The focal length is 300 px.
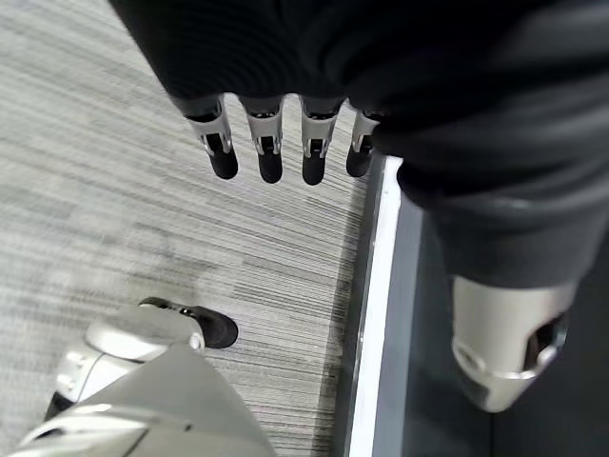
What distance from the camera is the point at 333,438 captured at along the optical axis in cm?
58.4

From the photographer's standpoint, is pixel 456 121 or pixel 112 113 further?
pixel 112 113

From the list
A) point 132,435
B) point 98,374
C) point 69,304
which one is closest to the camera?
point 132,435

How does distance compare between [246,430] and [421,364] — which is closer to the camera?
[246,430]

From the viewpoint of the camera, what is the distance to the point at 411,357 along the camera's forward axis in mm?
552

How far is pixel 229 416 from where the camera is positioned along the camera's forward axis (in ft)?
0.430

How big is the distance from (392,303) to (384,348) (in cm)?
8.3

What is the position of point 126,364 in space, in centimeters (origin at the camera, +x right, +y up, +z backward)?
(-13.6, -8.8, -21.9)

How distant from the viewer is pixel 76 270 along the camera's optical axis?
19.88 inches

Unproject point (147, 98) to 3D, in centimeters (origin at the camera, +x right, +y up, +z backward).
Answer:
(-32.9, 29.6, -60.4)

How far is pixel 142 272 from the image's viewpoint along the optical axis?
0.542 meters

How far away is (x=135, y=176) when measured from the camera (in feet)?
1.862

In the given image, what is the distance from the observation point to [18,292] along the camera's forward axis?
47.1 cm

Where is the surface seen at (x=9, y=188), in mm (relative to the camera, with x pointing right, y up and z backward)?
(-499, 93, -491)

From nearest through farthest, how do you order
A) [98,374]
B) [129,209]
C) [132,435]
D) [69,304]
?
[132,435], [98,374], [69,304], [129,209]

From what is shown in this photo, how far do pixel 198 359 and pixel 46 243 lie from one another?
48.7cm

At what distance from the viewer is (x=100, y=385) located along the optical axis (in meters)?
0.210

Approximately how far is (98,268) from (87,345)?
1.157ft

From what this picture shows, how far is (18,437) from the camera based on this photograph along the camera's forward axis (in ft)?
1.446

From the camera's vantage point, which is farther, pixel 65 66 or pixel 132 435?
pixel 65 66

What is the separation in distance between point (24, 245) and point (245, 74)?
24.18 inches

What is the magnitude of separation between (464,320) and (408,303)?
0.526 meters

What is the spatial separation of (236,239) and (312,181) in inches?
17.62
